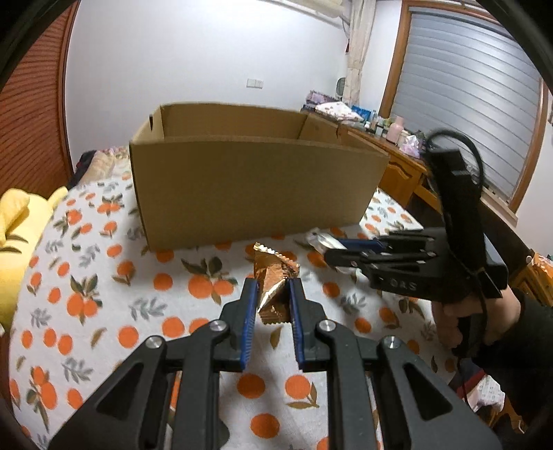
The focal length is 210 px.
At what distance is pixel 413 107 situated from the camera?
4.500 ft

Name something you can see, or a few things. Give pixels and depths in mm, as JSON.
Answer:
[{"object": "open brown cardboard box", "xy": [255, 187], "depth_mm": 203}]

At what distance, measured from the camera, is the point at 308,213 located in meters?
0.263

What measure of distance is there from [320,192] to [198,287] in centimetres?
16.9

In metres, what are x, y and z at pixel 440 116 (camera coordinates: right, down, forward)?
(1.362, -0.928, 1.158)

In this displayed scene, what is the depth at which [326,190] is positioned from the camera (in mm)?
246

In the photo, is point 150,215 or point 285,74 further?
point 285,74

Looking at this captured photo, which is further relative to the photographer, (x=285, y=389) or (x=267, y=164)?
(x=267, y=164)

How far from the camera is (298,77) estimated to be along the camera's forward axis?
1.839 m

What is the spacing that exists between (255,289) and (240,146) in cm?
11.9

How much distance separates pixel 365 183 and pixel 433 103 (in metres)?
1.812

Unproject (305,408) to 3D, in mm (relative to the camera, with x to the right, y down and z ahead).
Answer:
(23, 135, 118)

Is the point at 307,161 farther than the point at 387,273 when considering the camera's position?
Yes

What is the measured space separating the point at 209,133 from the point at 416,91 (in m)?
1.964

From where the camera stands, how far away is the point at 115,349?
0.383ft

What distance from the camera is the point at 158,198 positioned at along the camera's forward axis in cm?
16.8

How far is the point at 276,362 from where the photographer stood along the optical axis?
147 mm

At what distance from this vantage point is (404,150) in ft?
4.150
